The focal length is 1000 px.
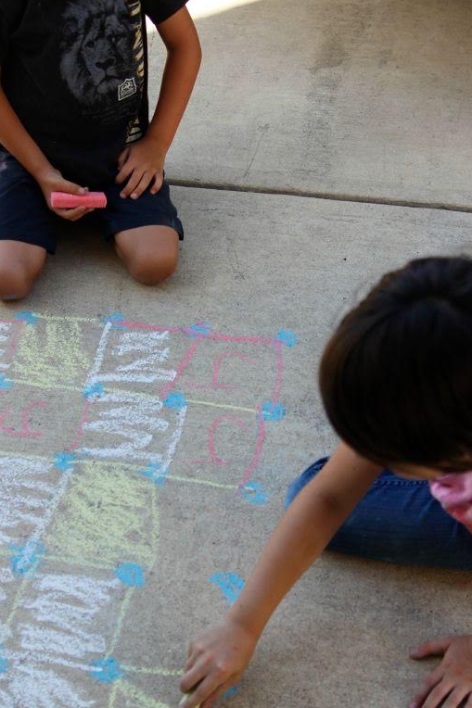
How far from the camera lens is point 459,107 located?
2.82 meters

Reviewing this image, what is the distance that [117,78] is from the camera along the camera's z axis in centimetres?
229

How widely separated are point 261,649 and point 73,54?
4.39ft

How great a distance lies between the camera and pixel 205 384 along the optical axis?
6.81 feet

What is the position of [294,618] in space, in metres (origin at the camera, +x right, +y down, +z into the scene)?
(0.10, 0.45, 1.69)

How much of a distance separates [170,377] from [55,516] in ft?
1.34

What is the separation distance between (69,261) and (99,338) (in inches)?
11.4

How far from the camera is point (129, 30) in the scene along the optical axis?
89.0 inches

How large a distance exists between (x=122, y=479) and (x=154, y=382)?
0.26m

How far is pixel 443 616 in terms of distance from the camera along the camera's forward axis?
1696mm

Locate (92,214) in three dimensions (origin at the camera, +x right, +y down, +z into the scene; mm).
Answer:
(-349, -339, 2438)

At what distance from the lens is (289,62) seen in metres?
3.00

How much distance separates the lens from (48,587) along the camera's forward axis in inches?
67.7

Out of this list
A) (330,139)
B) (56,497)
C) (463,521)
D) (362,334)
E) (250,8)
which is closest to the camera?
(362,334)

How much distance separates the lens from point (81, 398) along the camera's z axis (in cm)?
205

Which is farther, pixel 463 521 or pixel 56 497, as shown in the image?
pixel 56 497

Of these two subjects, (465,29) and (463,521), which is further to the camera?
(465,29)

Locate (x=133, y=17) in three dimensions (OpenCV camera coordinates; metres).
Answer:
(-0.23, -0.75, 2.25)

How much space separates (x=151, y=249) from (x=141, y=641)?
0.95 meters

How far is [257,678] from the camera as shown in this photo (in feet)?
5.28

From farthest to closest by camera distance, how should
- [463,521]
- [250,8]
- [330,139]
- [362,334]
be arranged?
[250,8], [330,139], [463,521], [362,334]

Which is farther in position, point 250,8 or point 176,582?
point 250,8

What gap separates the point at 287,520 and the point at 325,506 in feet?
0.21
